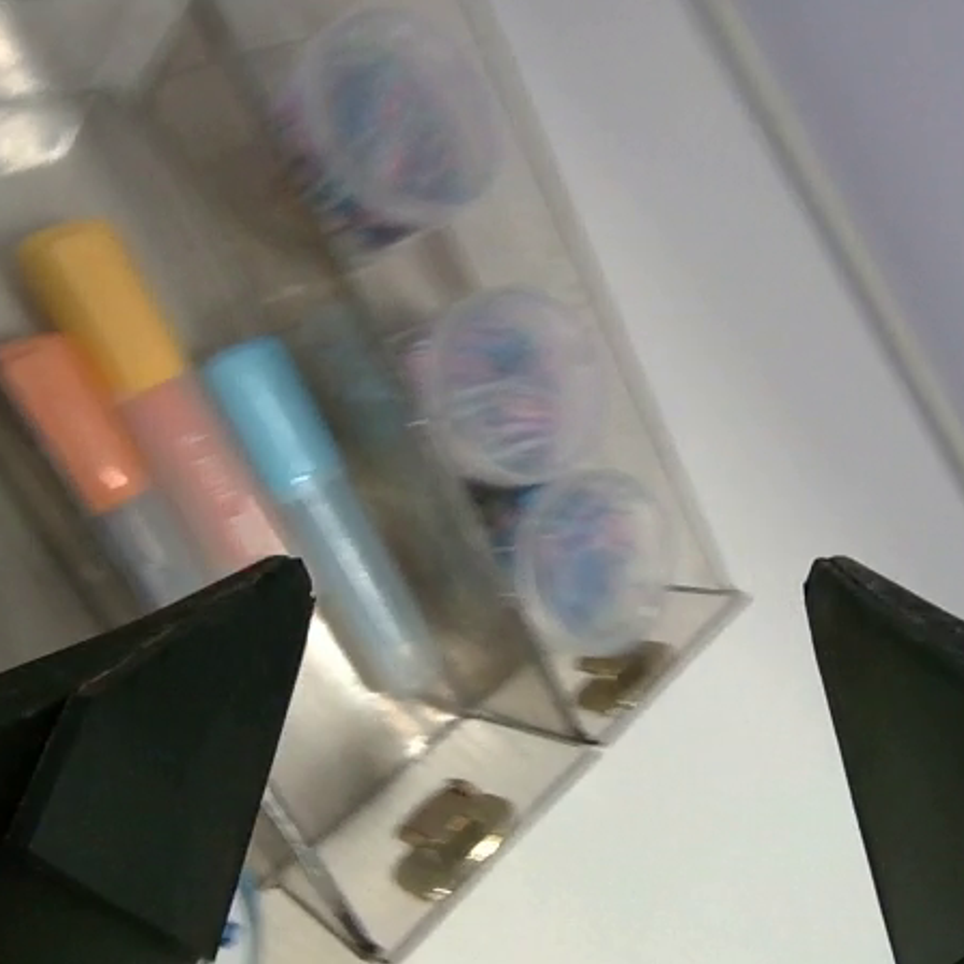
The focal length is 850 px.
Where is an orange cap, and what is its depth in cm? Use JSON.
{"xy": [50, 381], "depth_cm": 20.6}
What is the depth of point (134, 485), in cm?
22.0
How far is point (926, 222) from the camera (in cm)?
46.2
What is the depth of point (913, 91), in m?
0.412
